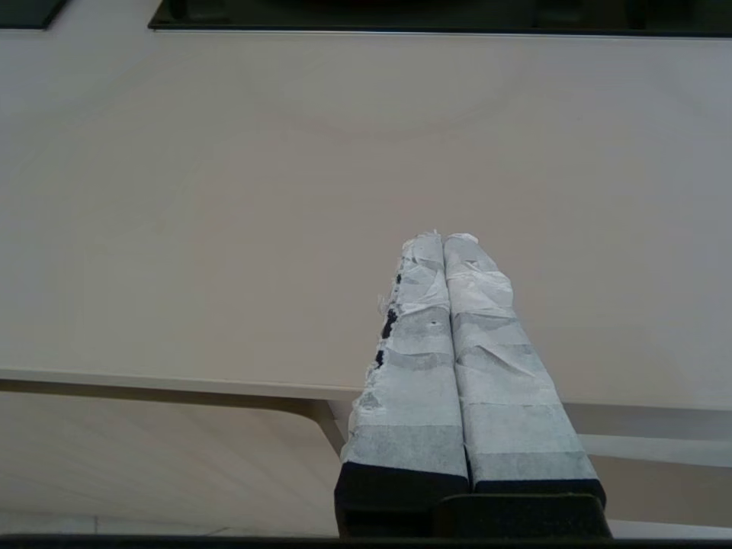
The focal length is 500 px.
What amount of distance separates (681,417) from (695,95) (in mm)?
226

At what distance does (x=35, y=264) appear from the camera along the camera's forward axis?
0.958 ft

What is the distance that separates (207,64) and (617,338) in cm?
33.7

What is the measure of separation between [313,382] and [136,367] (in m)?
0.09

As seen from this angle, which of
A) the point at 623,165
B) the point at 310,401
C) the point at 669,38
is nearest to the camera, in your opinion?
the point at 310,401

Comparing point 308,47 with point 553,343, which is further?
point 308,47

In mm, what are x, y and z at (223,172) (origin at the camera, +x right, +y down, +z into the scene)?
(-89, -64, 318)

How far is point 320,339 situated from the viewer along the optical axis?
0.819 ft

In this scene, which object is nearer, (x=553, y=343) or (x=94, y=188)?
(x=553, y=343)

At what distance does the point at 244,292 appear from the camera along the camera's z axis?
10.58 inches

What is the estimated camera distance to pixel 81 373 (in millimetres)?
252

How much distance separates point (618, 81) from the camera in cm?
33.1

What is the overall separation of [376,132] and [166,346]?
181mm

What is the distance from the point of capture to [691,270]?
25.0 cm

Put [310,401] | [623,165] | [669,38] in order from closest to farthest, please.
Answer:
[310,401] < [623,165] < [669,38]

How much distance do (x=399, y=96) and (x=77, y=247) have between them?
0.727 ft

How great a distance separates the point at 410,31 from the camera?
0.38 meters

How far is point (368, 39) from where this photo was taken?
378 mm

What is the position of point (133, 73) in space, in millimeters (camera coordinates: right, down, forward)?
(-171, -148, 379)

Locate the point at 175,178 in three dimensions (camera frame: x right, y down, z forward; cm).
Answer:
(-11.8, -6.0, 31.9)

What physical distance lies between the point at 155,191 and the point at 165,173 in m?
0.01

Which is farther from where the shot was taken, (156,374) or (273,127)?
(273,127)

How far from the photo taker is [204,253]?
28.6cm
